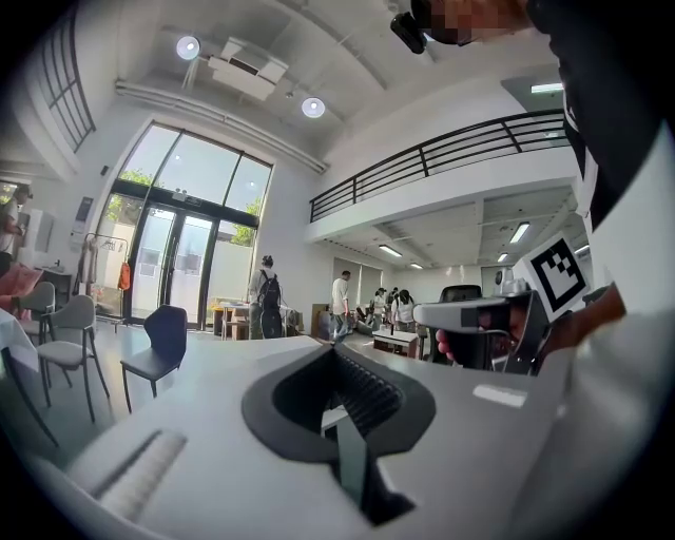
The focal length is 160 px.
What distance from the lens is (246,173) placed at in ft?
11.80

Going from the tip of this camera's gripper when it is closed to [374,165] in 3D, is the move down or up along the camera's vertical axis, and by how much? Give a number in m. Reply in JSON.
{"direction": "up", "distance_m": 2.347}

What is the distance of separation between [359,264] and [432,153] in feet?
14.64

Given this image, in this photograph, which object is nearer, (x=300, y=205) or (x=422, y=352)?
(x=422, y=352)

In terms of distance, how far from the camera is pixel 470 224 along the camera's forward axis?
2.84 metres

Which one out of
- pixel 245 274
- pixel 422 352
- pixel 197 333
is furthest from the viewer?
pixel 245 274

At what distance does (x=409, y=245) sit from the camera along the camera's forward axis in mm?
4657

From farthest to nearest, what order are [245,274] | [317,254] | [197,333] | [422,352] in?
1. [317,254]
2. [245,274]
3. [197,333]
4. [422,352]

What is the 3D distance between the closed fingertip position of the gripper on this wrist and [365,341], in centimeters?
497.0

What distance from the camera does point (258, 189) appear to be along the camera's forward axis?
3854mm

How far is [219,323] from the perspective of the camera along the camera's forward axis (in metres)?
2.76

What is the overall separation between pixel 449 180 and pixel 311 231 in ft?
10.65

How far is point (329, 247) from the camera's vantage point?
515.6cm

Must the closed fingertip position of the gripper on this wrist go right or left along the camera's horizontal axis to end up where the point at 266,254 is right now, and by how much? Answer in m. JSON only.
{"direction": "left", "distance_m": 1.689}

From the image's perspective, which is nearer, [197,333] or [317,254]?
[197,333]

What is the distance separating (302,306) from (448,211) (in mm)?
4147

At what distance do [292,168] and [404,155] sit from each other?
323.8 cm

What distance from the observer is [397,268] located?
702.2 centimetres

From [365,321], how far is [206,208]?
20.027 feet

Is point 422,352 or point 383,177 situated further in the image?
point 383,177

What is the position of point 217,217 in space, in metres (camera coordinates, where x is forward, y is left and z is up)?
(3.045, 2.665, 1.143)

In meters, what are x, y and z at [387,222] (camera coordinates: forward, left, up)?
(3.414, -1.166, 1.040)

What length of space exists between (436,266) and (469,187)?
515.0 cm

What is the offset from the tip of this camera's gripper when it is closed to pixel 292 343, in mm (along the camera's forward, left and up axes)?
(782, 267, -400)

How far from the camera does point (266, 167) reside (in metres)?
4.00

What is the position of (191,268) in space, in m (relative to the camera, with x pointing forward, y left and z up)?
(2.660, 3.004, -0.005)

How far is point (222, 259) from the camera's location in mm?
3154
